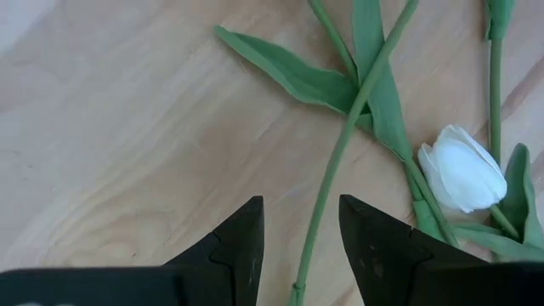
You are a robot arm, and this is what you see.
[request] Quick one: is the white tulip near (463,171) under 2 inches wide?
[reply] Yes
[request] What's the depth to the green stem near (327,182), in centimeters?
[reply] That's 13 centimeters.
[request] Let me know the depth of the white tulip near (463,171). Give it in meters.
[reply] The depth is 0.13 meters.
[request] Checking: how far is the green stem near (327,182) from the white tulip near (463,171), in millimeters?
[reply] About 64 millimeters, straight-line.
